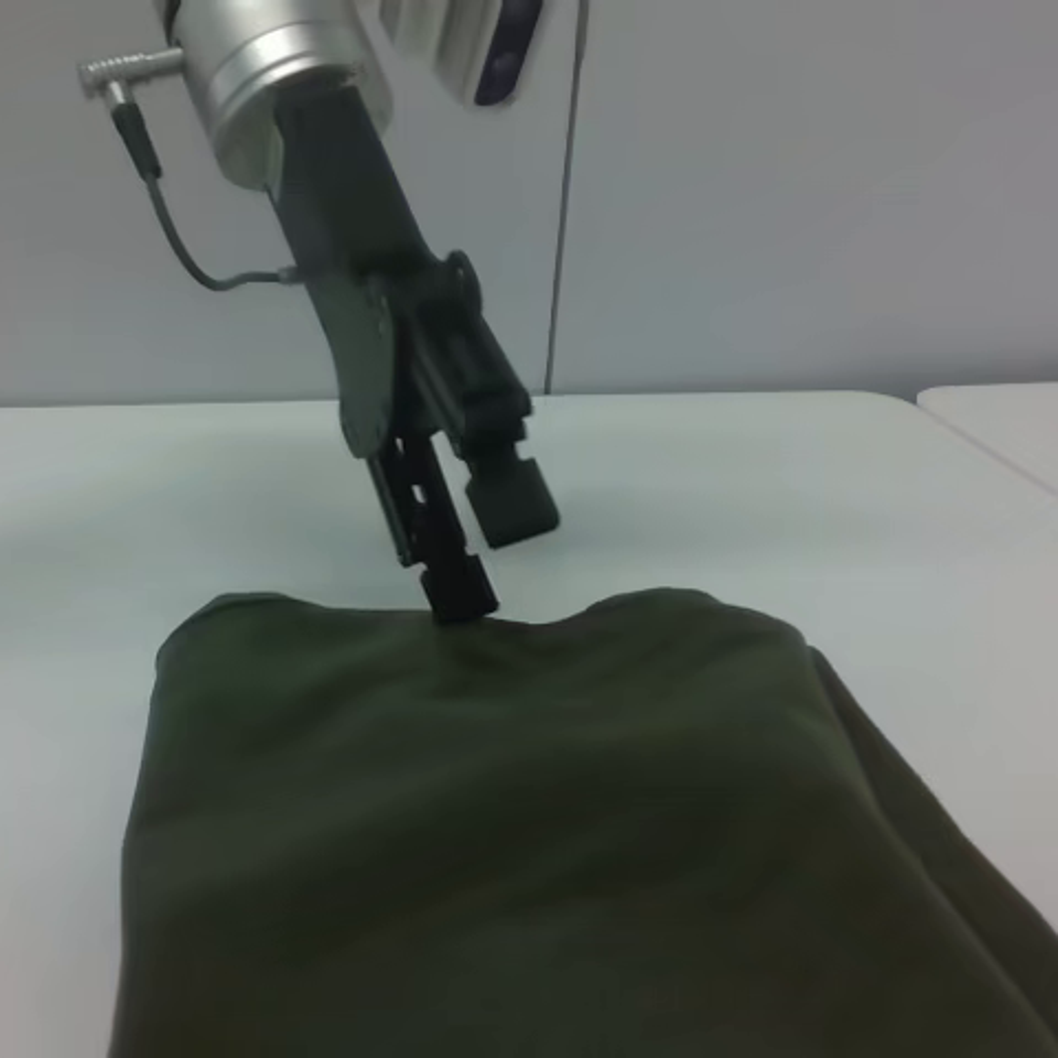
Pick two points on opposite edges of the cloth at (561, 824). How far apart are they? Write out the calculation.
Physical span ~ 23.7 cm
Opposite edges: (131, 824), (953, 824)
Span in pixels = 953 - 131 = 822 px
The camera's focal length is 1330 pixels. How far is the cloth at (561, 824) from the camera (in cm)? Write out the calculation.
Depth = focal length * physical span / span in pixels = 1330 * 23.7 / 822 = 38.3 cm
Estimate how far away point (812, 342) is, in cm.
79.7
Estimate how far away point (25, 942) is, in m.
0.35
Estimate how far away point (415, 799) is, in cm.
38.2
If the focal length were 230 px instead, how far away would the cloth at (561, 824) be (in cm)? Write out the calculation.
Depth = focal length * physical span / span in pixels = 230 * 23.7 / 822 = 6.6 cm
